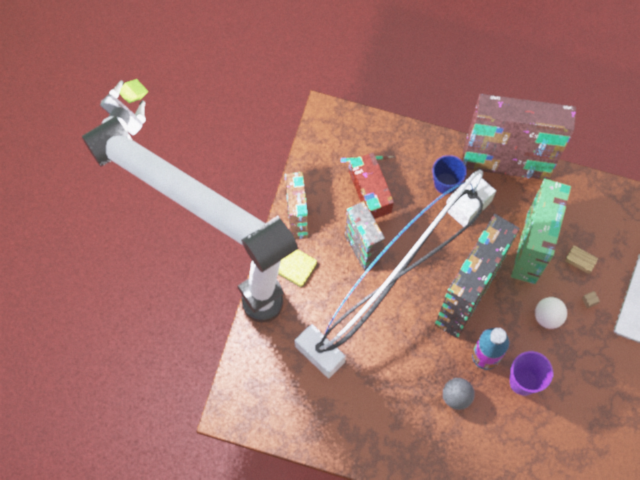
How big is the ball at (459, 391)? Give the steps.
True size ≈ 6.4 cm
Endpoints: (459, 378), (459, 409)
Size in pixels = 409 − 378 = 31 px
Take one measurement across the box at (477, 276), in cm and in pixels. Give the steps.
True size ≈ 6.2 cm
Endpoints: (462, 267), (489, 284)
Size in pixels = √((489 − 462)² + (284 − 267)²) = 32 px
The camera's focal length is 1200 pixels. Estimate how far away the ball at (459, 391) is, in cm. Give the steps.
Depth = focal length × true size ÷ size in pixels = 1200 × 6.4 ÷ 31 = 247.7 cm
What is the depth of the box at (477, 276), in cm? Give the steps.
Depth = focal length × true size ÷ size in pixels = 1200 × 6.2 ÷ 32 = 232.5 cm
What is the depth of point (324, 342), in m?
2.524
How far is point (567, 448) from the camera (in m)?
2.517
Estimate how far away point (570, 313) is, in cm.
261.0
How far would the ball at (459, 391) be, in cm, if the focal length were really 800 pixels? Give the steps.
Depth = focal length × true size ÷ size in pixels = 800 × 6.4 ÷ 31 = 165.2 cm
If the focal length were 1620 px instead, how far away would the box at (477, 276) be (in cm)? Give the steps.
Depth = focal length × true size ÷ size in pixels = 1620 × 6.2 ÷ 32 = 313.9 cm
